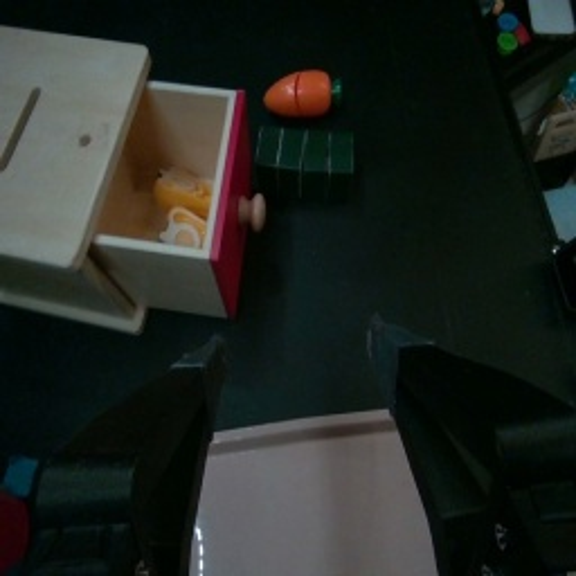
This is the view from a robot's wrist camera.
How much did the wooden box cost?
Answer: Can't tell from the photo.
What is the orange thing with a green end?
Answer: It is a toy carrot.
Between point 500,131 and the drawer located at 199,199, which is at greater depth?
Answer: point 500,131
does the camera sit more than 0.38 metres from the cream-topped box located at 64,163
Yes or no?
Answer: no
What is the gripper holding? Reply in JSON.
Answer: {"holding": null}
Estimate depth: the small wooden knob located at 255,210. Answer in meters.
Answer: 0.272 metres
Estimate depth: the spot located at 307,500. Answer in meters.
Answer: 0.263 metres
